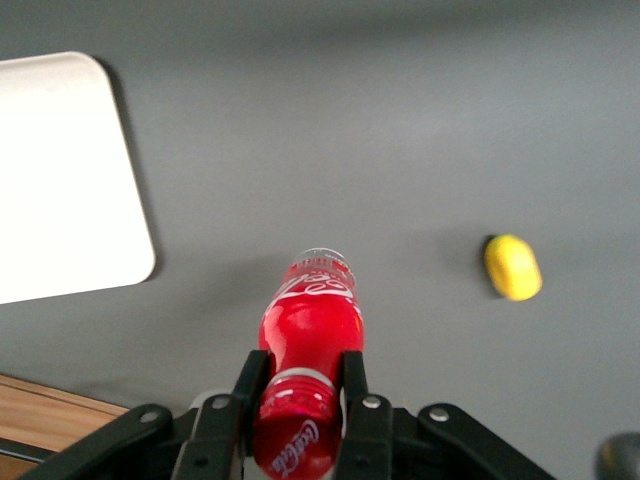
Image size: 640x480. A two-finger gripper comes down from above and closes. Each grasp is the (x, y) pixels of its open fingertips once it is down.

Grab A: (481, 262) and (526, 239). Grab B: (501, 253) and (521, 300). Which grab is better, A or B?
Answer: A

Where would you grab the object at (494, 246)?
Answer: [[480, 280], [537, 252]]

